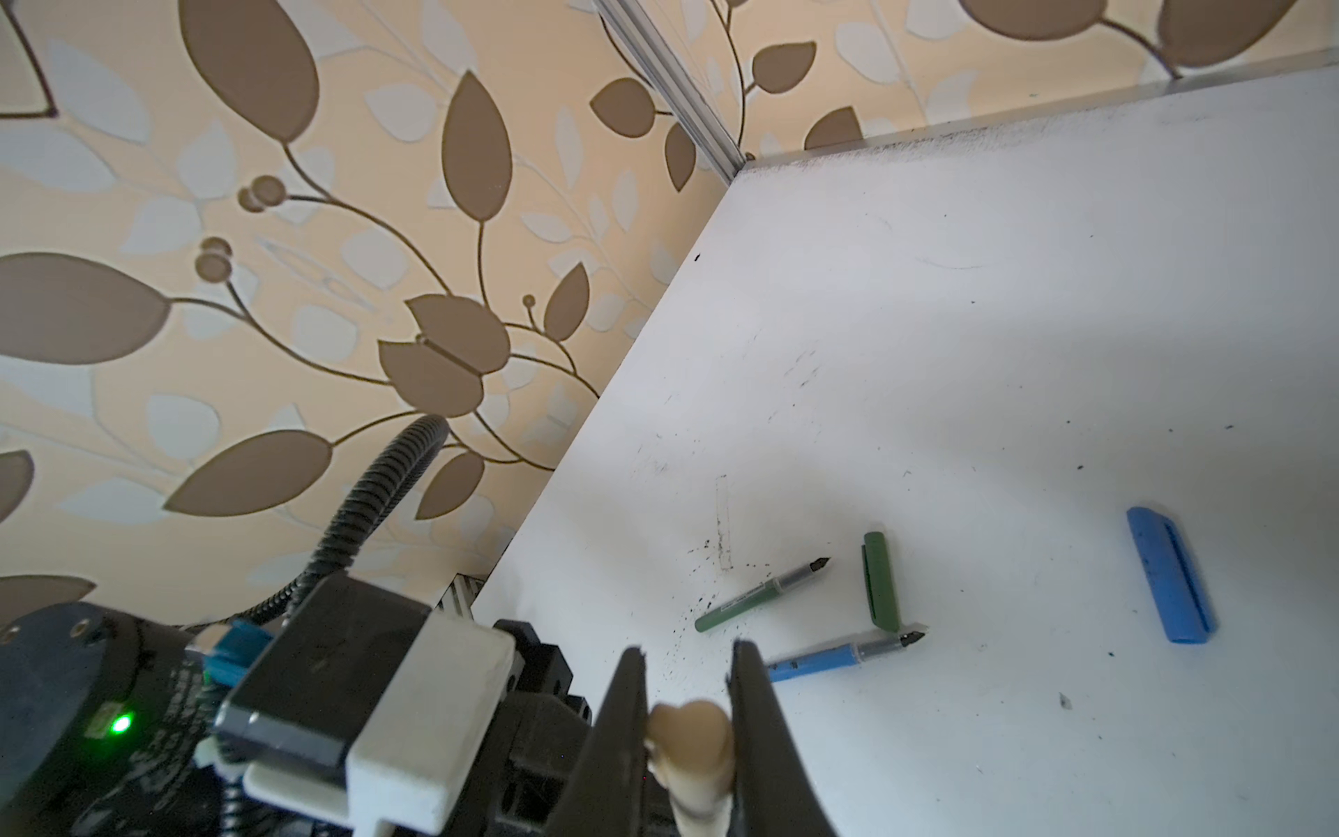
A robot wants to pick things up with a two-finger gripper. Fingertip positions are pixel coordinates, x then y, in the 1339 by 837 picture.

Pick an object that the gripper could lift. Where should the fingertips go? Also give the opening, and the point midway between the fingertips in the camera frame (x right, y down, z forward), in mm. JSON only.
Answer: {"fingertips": [[1142, 487], [1198, 677]], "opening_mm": 83, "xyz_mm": [230, 75, 224]}

